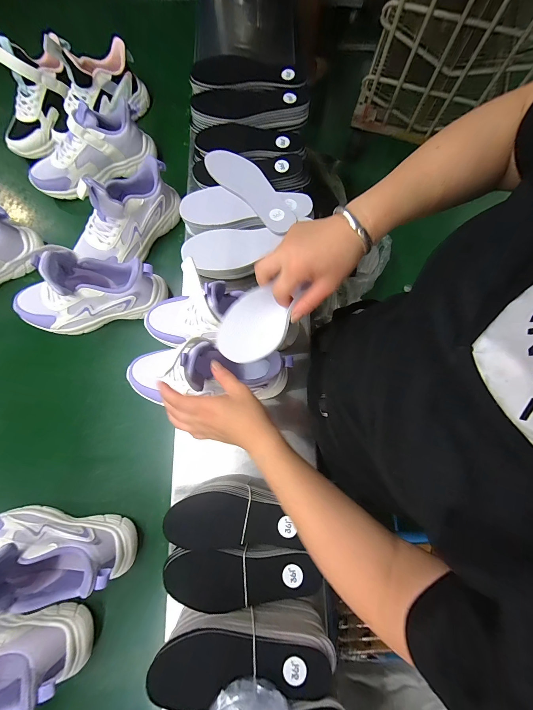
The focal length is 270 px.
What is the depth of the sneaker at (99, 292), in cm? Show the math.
Edge pixels: (23, 289), (154, 306)
True span across the line of sight ≈ 22.0 cm
Apparent span = sqrt((154 - 23)^2 + (306 - 289)^2) = 132 px
Depth = focal length * true span / apparent span = 270 * 22.0 / 132 = 45.0 cm
